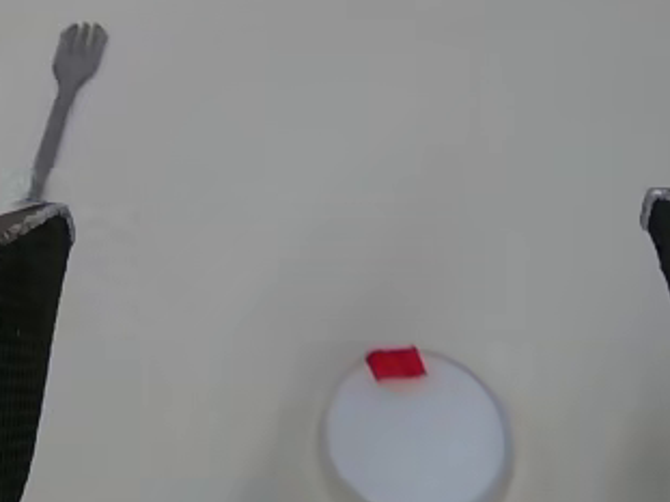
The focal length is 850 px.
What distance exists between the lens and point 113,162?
23.4 centimetres

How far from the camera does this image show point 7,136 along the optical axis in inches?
9.39

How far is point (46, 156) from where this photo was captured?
0.767ft

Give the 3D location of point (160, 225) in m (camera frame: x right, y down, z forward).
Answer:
(-0.046, -0.007, 0.219)

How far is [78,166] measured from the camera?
9.13 inches

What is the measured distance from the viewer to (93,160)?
234mm

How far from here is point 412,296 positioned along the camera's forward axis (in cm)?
20.6

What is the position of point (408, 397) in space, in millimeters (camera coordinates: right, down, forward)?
(15, 30, 180)

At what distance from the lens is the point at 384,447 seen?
17.4 cm

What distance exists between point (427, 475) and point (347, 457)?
0.016m

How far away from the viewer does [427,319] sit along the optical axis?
202 millimetres

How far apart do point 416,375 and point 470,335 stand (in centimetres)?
2.2

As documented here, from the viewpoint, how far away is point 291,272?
0.689ft

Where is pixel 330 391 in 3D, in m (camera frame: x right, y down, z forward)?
(-0.001, 0.030, 0.189)
